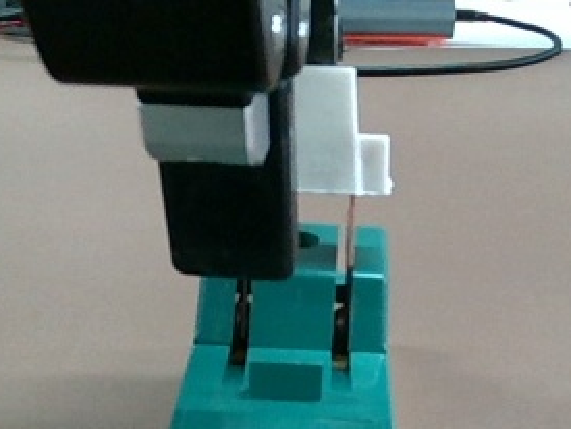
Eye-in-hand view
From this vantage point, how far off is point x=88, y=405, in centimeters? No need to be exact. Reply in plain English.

Point x=88, y=405 has a depth from the camera of 21 cm.

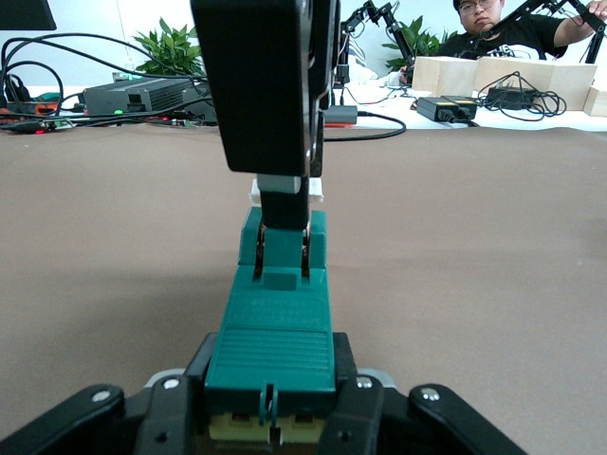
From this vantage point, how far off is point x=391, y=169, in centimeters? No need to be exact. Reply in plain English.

Point x=391, y=169 has a depth from the camera of 41 cm.

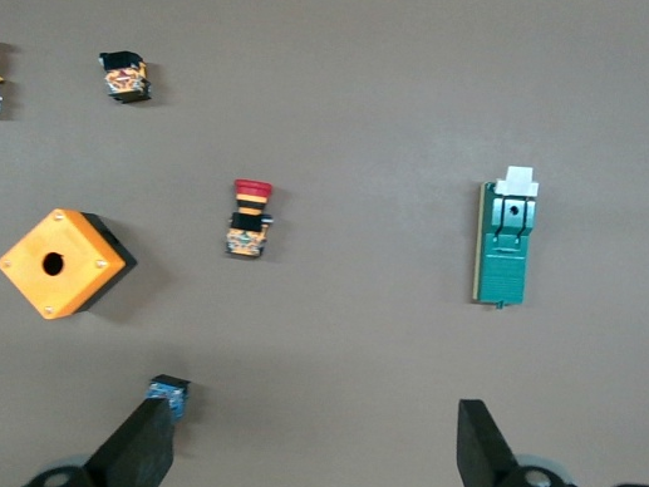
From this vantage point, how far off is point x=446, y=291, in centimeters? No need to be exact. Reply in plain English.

Point x=446, y=291 has a depth from the camera of 50 cm.

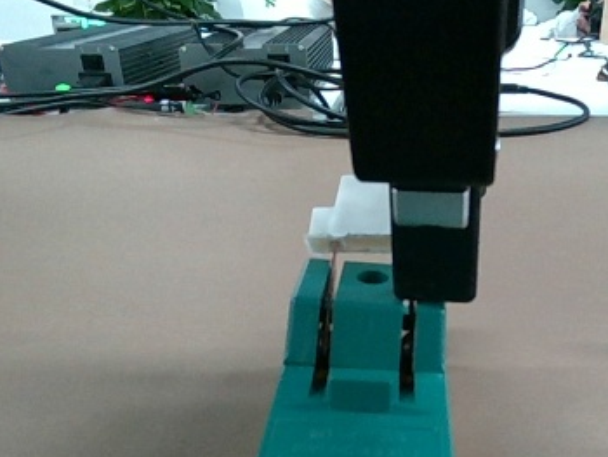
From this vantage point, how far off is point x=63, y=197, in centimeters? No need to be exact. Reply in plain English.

Point x=63, y=197 has a depth from the camera of 43 cm.

